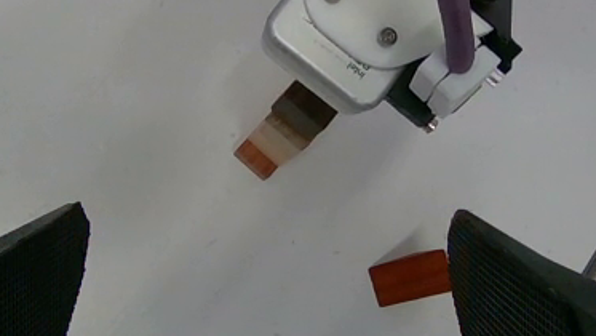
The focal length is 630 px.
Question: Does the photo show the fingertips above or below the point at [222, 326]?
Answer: In the photo, the fingertips are above the point at [222, 326].

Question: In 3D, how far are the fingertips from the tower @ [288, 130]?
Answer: The straight-line distance between the gripper tips and the tower @ [288, 130] is 225 millimeters.

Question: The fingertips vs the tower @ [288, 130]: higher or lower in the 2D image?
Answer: In the 2D image, the fingertips appear lower than the tower @ [288, 130].

